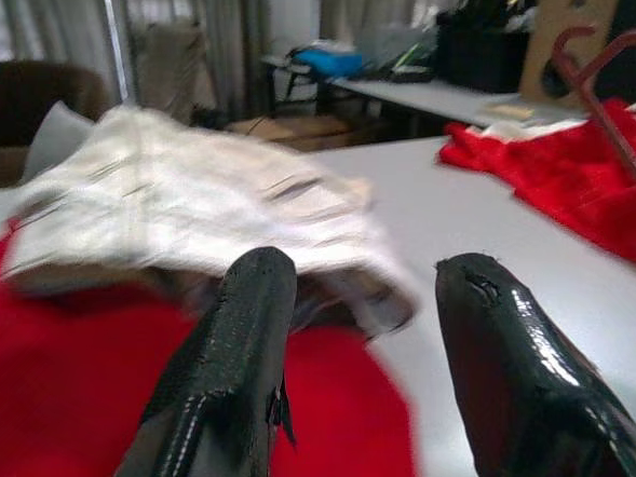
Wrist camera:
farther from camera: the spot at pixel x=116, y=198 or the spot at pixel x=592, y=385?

The spot at pixel x=116, y=198.

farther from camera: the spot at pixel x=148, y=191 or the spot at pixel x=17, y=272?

The spot at pixel x=148, y=191.

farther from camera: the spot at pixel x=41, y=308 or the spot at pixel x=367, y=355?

The spot at pixel x=367, y=355.

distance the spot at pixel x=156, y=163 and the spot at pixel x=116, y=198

About 1.6 inches.

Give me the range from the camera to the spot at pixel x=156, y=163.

About 10.2 inches.

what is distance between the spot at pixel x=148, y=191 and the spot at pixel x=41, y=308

About 3.2 inches.

